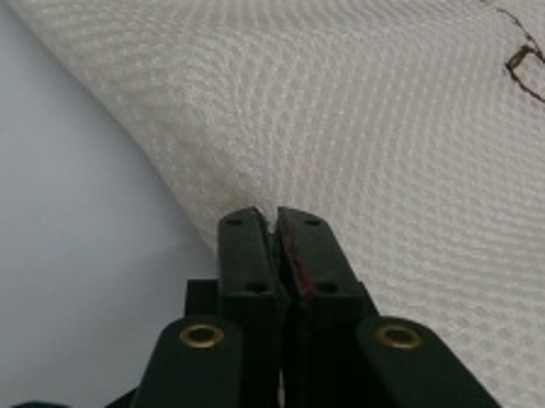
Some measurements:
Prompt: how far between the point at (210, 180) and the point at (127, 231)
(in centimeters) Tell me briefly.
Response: I get 3 centimetres.

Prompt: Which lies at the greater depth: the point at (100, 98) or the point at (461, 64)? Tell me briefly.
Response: The point at (461, 64), by depth.

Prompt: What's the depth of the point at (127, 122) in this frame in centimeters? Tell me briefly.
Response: About 13 centimetres from the camera.

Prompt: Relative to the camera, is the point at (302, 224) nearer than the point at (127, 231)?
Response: yes

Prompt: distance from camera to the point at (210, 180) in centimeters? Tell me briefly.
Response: Estimated at 12 centimetres.

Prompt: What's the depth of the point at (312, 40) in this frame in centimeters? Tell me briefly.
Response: Around 17 centimetres.

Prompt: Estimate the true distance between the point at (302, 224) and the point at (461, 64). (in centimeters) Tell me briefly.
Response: About 12 centimetres apart.

